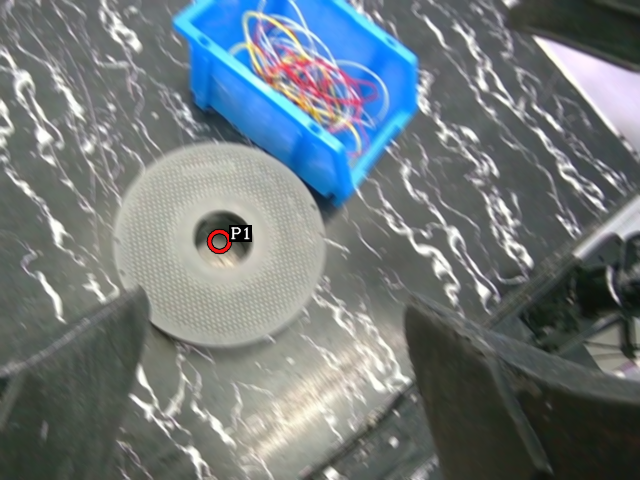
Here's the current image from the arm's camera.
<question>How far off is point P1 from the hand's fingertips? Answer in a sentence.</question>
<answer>Point P1 is located 13 inches from the end effector's fingertips.</answer>
